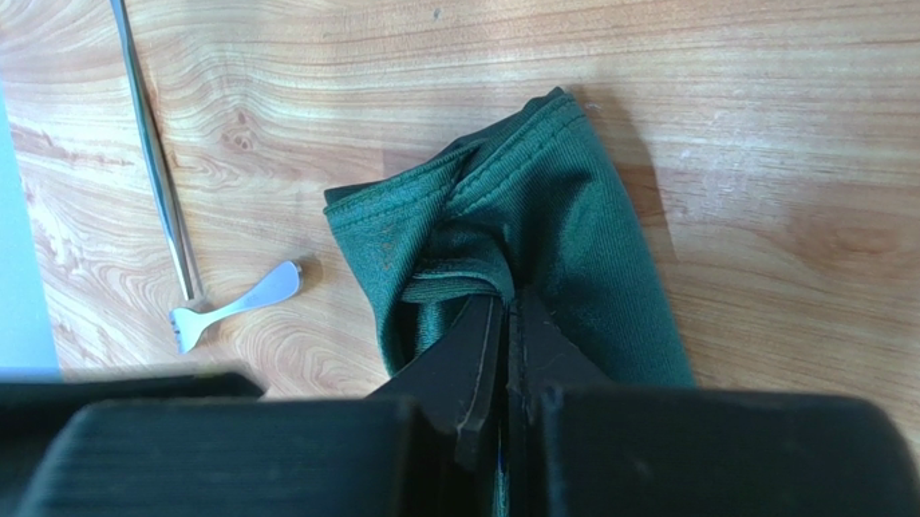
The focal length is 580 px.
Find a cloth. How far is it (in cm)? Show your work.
Location: (505, 216)
Opposite edges: (378, 335), (640, 230)
Size in pixels = √((640 − 378)² + (335 − 230)²) = 282 px
Real size ≈ 7.0 cm
Distance = focal length × real size / size in pixels = 580 × 7.0 / 282 = 14.4 cm
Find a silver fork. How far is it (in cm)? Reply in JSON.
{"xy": [279, 285], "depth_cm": 24.0}
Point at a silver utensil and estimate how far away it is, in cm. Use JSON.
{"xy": [177, 256], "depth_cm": 30.2}
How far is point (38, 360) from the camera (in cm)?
57.7
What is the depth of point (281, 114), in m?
0.224
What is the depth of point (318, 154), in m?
0.214
